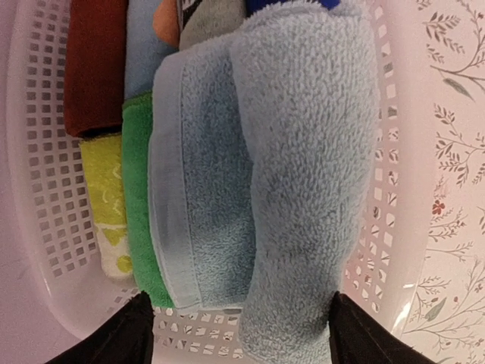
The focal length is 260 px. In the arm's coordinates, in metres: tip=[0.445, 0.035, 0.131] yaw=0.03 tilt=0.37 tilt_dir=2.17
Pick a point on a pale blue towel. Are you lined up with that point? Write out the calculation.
Pale blue towel: at (147, 51)
Going straight down, the gripper lands at: (243, 302)
Gap right in the picture ≈ -0.079 m
Gap up in the picture ≈ 0.130 m
Picture right, in the arm's axes = (cos(yaw), sin(yaw)) = (cos(0.03), sin(0.03)) = (1.000, 0.030)
Picture up, in the arm's axes = (-sin(yaw), cos(yaw)) = (-0.030, 1.000)
Move = gap right × picture right + gap up × picture up = -0.079 × (1.000, 0.030) + 0.130 × (-0.030, 1.000) = (-0.083, 0.128) m
Target = tip + move = (0.445, 0.035) + (-0.083, 0.128) = (0.362, 0.163) m
Length of the move = √((-0.083)² + 0.128²) = 0.153 m
Lined up (within 0.02 m)? 0.153 ≥ 0.02, so no
